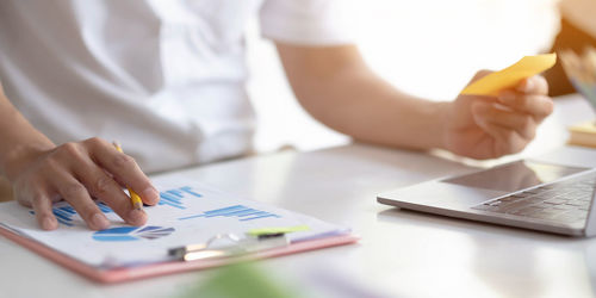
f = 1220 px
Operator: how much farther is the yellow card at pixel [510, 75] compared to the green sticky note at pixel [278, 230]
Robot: around 0.6 ft
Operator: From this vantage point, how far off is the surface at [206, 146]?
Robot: around 5.1 ft
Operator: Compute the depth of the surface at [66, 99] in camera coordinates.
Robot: around 4.8 ft
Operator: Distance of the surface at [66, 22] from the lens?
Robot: around 4.7 ft
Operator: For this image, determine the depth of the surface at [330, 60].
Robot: around 5.4 ft
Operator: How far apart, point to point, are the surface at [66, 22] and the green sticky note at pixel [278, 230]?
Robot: around 1.8 ft
